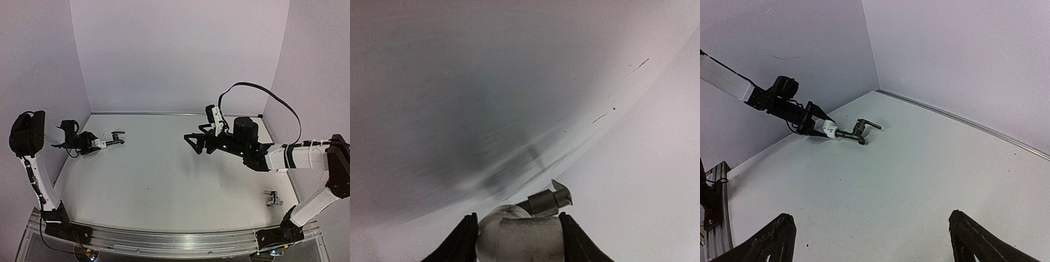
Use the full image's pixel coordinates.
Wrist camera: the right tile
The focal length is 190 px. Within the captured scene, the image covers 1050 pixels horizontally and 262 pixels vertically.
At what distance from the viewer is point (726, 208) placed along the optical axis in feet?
1.305

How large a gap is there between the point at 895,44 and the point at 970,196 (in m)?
0.570

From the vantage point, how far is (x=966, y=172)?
378mm

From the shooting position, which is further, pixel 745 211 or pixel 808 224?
pixel 745 211

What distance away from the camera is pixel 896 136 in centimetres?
53.6

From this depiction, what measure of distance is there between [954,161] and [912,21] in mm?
452

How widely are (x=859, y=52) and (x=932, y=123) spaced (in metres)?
0.432

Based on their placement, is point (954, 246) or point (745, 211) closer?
point (954, 246)

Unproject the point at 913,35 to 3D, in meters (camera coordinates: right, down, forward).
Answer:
(0.140, -0.322, 0.564)

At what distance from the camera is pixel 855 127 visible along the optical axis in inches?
21.60

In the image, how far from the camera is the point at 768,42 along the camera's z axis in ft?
1.703

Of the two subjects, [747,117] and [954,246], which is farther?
[747,117]

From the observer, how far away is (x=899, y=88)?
76.5 cm

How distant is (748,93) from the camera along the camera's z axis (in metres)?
0.403

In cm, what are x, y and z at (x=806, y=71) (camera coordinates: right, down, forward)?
(-23.6, -22.0, 64.4)

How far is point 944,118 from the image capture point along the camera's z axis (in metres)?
0.559

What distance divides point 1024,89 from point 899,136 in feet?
1.221

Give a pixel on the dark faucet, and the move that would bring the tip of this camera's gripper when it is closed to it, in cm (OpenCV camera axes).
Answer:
(855, 131), offset (-4.5, -5.2, 44.9)
